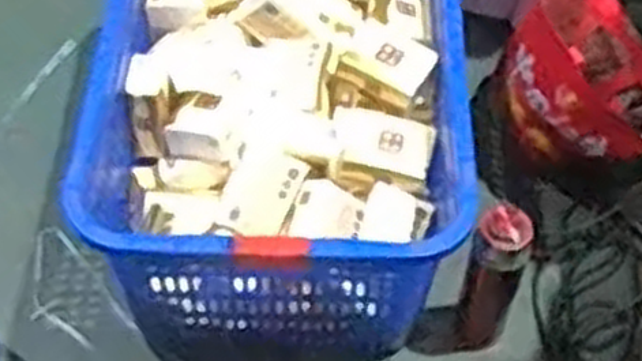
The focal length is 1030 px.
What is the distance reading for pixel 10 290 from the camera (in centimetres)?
160.3

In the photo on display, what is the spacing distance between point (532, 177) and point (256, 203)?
1.593ft

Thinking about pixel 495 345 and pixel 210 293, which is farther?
pixel 495 345

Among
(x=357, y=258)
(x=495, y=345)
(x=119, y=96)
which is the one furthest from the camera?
(x=495, y=345)

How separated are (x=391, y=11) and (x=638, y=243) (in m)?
0.51

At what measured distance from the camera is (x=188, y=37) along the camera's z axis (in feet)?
5.04

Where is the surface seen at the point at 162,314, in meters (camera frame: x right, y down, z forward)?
(-0.207, 0.174, 1.398)

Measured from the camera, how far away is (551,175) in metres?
1.61

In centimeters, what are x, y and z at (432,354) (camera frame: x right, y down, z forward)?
(16.5, 25.4, 153.7)

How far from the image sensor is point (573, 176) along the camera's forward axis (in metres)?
1.60

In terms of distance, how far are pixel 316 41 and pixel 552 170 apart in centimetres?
42.9

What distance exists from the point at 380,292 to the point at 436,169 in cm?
17.6

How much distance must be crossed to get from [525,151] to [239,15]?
49.5cm

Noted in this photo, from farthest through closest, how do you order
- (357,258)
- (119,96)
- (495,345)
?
1. (495,345)
2. (119,96)
3. (357,258)

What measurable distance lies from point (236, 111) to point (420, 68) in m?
0.27

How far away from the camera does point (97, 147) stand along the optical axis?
1352 mm

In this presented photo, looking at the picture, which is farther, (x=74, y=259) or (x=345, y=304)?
(x=74, y=259)

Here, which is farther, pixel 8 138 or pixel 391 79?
pixel 8 138

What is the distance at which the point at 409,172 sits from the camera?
141.8 cm

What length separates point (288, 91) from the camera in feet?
4.86

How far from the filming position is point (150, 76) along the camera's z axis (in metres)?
1.49

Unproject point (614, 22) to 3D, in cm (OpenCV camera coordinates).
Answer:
(45.2, -24.3, 155.2)

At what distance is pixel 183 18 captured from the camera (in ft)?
5.06
